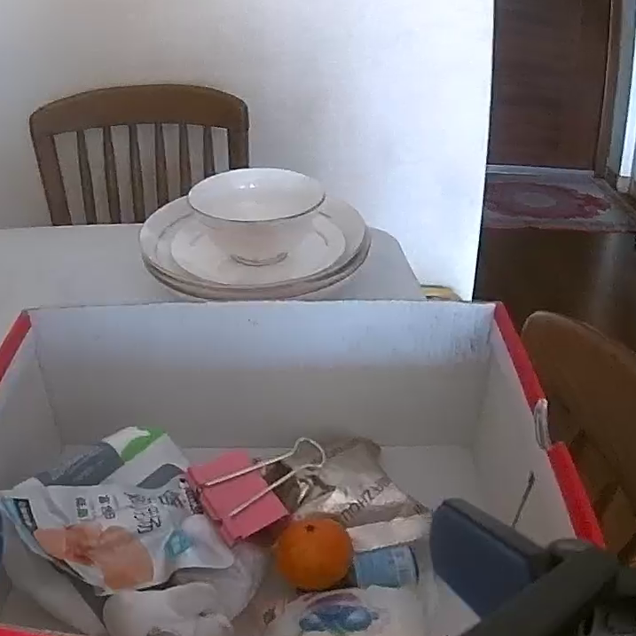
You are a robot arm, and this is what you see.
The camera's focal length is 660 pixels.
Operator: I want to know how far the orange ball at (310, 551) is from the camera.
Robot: 29.2 cm
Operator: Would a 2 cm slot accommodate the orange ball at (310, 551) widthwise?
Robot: no
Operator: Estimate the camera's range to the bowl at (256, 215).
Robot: 55.3 cm
